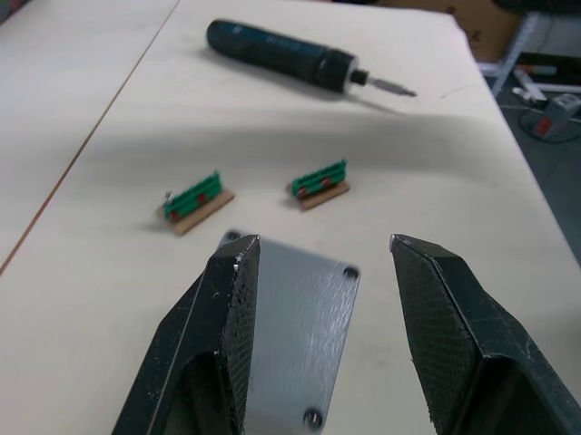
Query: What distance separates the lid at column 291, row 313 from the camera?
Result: 15.8 cm.
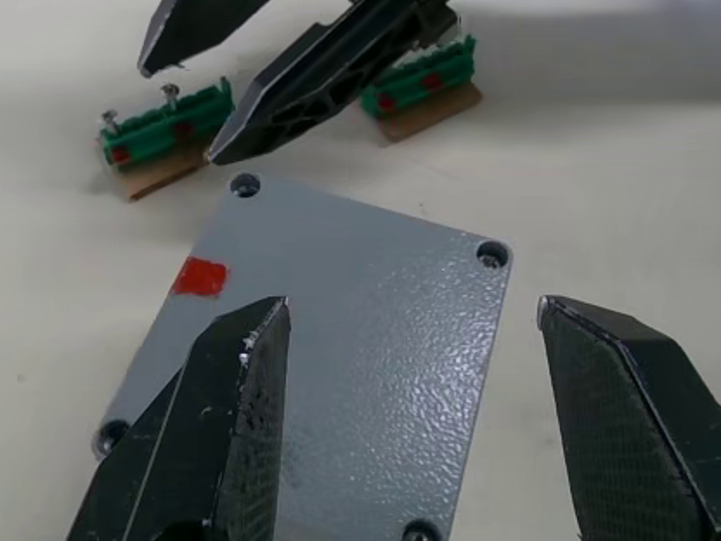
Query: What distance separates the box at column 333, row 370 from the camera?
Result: 14.2 cm.
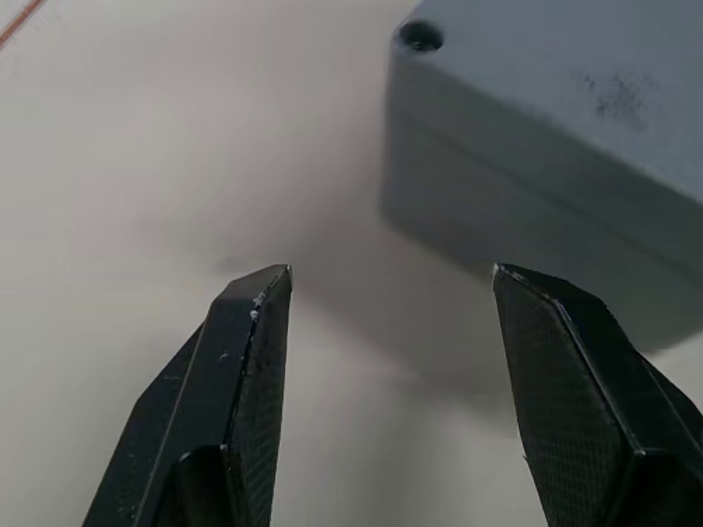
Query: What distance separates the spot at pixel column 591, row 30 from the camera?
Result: 9.0 cm.
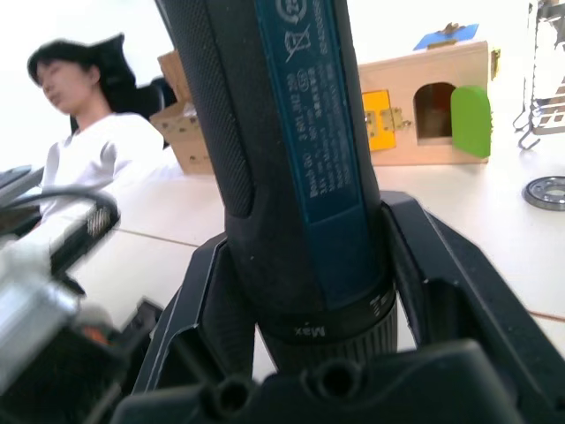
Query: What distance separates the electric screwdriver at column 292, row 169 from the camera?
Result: 6.4 cm.
